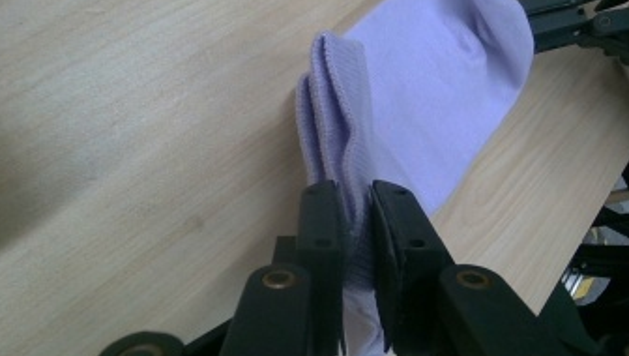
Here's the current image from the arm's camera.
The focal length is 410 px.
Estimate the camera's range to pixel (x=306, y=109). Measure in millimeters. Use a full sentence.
The camera depth at pixel (x=306, y=109) is 141 mm.
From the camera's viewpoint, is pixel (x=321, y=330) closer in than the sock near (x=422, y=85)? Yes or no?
Yes
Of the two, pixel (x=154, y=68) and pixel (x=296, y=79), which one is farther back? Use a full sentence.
Depth comparison of pixel (x=154, y=68) and pixel (x=296, y=79): the farther is pixel (x=296, y=79).
